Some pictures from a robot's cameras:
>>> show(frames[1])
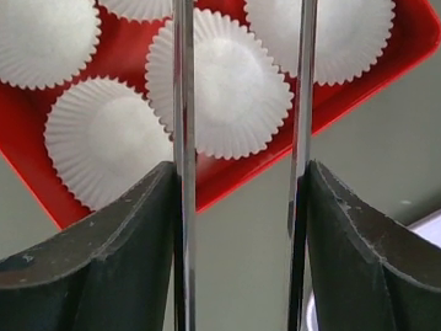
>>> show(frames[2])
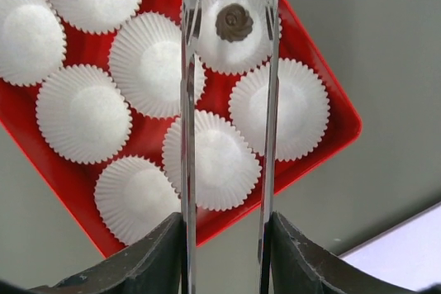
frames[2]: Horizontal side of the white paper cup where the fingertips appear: right
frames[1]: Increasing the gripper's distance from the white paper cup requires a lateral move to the right.
